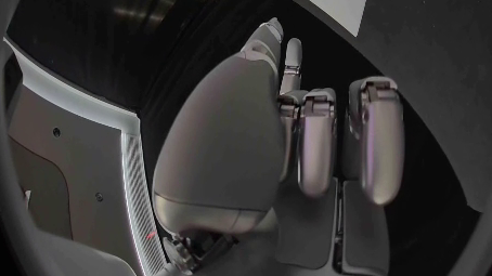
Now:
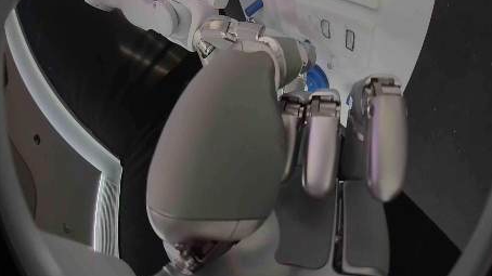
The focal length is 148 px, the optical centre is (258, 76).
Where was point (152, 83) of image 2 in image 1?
[152, 28]
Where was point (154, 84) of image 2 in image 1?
[154, 28]
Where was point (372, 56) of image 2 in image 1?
out of view
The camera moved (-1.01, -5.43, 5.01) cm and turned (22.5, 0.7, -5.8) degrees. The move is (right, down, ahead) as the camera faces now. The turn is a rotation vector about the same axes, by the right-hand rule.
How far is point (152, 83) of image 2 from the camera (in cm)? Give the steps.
Same point in image 1: (152, 28)
Lens distortion: too large to triangulate
Estimated depth ≈ 120.0 cm
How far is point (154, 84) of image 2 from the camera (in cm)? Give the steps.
Same point in image 1: (154, 28)
Lens distortion: too large to triangulate
Estimated depth ≈ 121.1 cm
